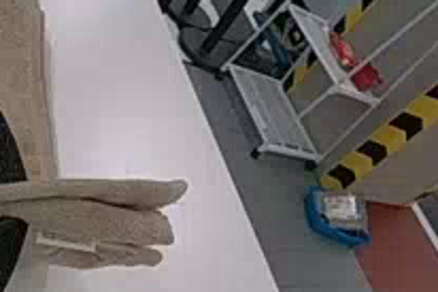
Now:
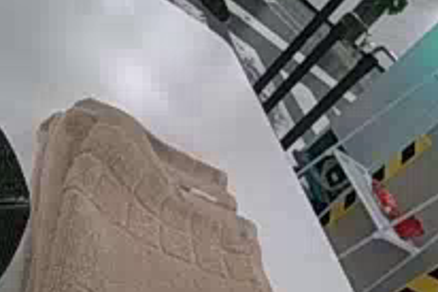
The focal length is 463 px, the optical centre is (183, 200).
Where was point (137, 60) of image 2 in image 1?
out of view
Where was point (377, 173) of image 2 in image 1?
[337, 25]
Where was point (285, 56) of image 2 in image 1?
out of view
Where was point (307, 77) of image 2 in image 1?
out of view
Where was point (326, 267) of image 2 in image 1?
[181, 115]
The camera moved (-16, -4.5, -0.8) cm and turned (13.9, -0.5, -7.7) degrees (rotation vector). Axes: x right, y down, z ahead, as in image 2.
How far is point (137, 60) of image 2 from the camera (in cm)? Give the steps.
Same point in image 1: out of view, so can't triangulate
Depth ≈ 60.1 cm
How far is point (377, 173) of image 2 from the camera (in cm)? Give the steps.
Same point in image 1: (337, 25)
Lens distortion: small
Without the rotation = (337, 25) rotated by (-13.9, 0.5, 7.7) degrees = (347, 165)
Shift in x = 347 − 377 = -30 px
Pixels from centre = 347 − 183 = 164 px
Depth = (focal length × move right − pixels from centre × move ahead) ÷ shift = (463 × (-16) − 164 × (-0.8)) ÷ (-30) = (-7408 − (-131.2)) ÷ (-30) = -7276.8 ÷ (-30) = 242.6 cm
